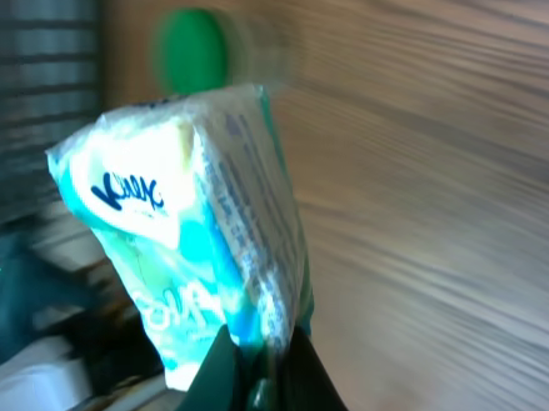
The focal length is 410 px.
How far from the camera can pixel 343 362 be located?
0.37 meters

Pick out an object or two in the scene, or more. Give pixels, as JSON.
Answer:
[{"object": "packet", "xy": [185, 214]}]

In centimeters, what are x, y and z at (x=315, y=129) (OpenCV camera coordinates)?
(3.3, -6.1, 32.5)

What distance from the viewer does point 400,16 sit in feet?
0.84

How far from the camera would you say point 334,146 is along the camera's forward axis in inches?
12.51

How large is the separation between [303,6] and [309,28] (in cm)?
1.7

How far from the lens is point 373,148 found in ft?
0.97

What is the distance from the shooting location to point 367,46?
27.7 centimetres

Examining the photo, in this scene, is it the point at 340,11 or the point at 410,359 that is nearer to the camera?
the point at 340,11

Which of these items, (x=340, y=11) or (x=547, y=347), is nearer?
(x=547, y=347)

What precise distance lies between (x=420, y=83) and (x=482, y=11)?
0.05 meters

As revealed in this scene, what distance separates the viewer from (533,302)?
246 mm

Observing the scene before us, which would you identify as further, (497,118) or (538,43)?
(497,118)

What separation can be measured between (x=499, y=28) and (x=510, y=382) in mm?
221

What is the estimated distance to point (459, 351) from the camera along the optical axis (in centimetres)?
28.8

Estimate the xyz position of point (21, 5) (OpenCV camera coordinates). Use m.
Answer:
(-0.261, -0.206, 0.407)

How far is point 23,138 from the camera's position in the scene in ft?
1.55

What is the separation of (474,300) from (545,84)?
14.0cm
